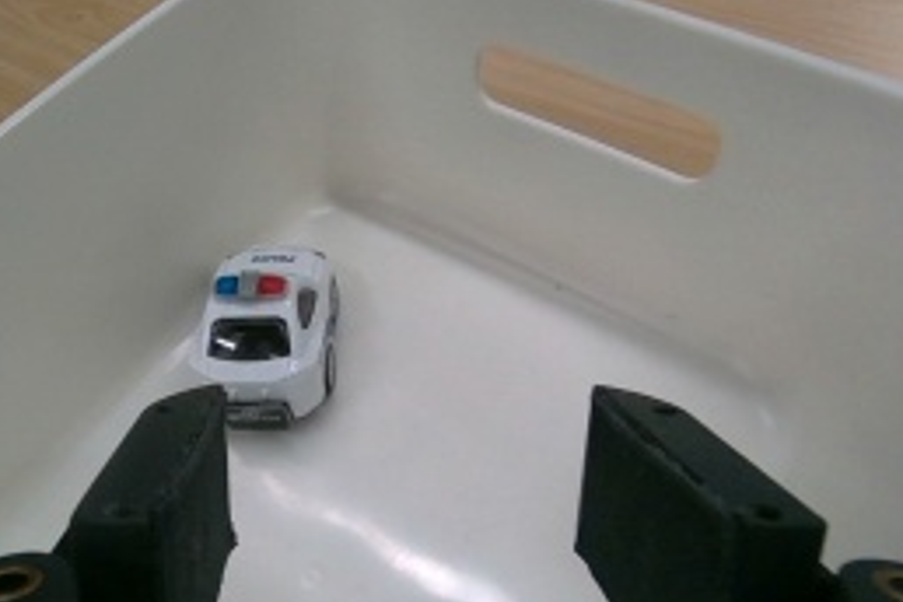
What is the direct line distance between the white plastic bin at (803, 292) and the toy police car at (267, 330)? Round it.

Around 6 in.

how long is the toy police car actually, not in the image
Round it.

Around 2 in.

